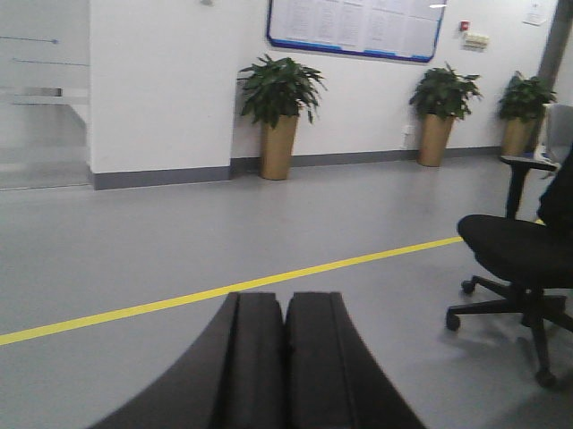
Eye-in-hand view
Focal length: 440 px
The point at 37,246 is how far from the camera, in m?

Somewhere near 2.11 meters.

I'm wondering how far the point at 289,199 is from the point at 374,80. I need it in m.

approx 1.32 meters

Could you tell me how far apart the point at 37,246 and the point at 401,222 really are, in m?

About 2.13 meters.

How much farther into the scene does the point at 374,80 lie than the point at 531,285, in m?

Around 2.19 meters deeper.

